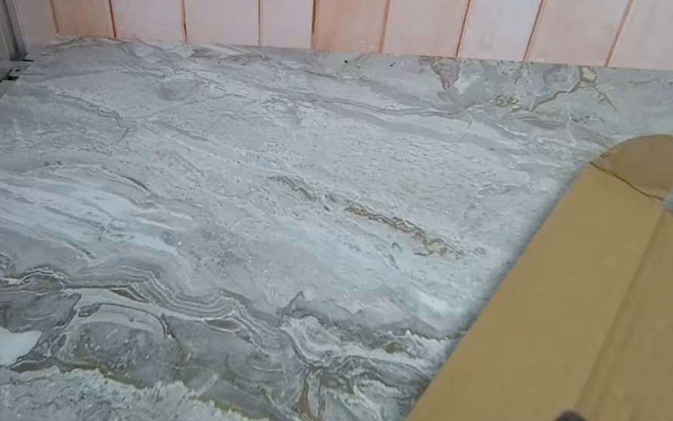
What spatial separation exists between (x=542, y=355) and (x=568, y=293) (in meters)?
0.044

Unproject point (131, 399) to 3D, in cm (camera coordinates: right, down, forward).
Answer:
(-8.8, 7.4, 21.9)

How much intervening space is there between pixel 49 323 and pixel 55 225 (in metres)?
0.064

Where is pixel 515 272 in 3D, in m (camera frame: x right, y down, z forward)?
(0.092, 0.029, 0.284)

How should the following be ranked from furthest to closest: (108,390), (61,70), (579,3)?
(579,3), (61,70), (108,390)

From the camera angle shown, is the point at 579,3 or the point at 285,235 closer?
the point at 285,235

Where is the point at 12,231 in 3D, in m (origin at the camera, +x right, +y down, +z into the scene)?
(-0.182, 0.010, 0.274)

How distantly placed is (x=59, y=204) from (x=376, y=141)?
21.1 centimetres

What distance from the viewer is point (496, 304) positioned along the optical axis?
0.267m

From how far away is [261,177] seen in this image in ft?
1.079

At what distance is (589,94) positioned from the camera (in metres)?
0.448

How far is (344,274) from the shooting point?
0.919 ft

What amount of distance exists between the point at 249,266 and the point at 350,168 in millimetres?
103

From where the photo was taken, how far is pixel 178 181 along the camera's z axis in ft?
1.041

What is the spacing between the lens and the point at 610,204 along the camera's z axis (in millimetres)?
338

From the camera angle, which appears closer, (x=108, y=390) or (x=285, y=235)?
(x=108, y=390)

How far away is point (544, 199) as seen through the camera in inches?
13.57

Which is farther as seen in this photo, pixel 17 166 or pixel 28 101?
pixel 28 101

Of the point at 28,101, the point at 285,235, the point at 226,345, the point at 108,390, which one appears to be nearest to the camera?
the point at 108,390

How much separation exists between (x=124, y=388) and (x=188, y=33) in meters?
0.330

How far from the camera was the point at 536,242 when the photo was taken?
0.990 feet

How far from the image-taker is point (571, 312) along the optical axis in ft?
0.907

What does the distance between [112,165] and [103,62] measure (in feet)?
0.457
